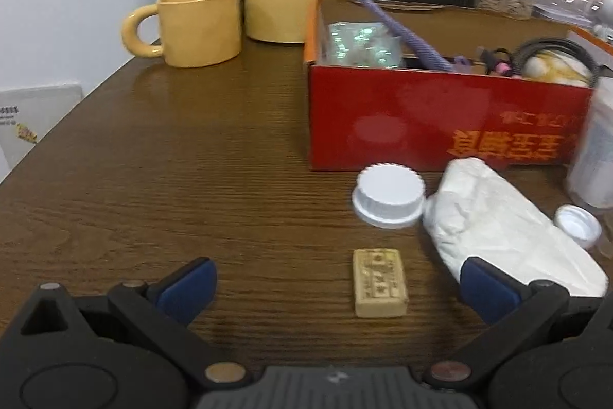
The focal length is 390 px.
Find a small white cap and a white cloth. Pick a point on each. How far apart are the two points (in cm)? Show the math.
Small white cap: pixel (388, 196), depth: about 20.0 cm
White cloth: pixel (476, 212), depth: about 18.5 cm
Gap across the image: about 4.5 cm
Depth gap = 20.0 - 18.5 = 1.5 cm
Straight-line distance = sqrt(gap across the image^2 + depth gap^2) = sqrt(4.5^2 + 1.5^2) = 4.7 cm
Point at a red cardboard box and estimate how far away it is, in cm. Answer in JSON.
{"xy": [419, 120], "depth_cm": 21.9}
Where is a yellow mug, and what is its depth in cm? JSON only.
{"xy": [199, 22], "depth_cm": 36.7}
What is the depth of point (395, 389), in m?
0.06
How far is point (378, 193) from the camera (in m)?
0.20
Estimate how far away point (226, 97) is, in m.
0.33
